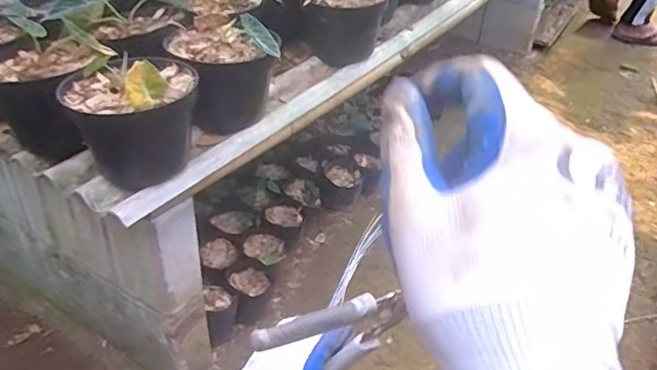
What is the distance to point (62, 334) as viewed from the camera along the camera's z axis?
3.505ft

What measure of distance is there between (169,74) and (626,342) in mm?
982

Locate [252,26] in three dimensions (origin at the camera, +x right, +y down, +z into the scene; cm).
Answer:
(-11.3, -23.5, 80.1)

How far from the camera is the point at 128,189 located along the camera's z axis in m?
0.762

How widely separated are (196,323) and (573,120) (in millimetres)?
1297

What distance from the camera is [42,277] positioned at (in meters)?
1.068

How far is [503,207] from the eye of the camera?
193 mm

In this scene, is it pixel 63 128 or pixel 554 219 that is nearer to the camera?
pixel 554 219

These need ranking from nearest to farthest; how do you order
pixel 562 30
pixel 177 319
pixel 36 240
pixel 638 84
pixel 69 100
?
pixel 69 100, pixel 177 319, pixel 36 240, pixel 638 84, pixel 562 30

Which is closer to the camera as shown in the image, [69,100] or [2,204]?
[69,100]

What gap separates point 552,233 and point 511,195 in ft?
0.062

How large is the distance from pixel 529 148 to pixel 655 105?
6.099 feet

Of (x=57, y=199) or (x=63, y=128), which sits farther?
(x=57, y=199)

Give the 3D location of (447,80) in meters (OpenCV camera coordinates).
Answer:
(0.054, -0.047, 0.246)

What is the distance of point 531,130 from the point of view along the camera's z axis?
19.7cm

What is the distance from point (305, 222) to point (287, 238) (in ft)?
0.179

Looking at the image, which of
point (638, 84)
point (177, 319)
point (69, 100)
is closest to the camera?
point (69, 100)

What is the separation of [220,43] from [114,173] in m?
0.252

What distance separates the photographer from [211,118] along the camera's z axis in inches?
32.68

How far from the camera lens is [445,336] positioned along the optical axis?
7.67 inches

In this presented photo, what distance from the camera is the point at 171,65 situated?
76.4cm

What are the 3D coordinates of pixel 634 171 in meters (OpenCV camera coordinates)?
(0.827, -0.038, 1.486)

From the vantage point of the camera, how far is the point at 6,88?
2.395ft
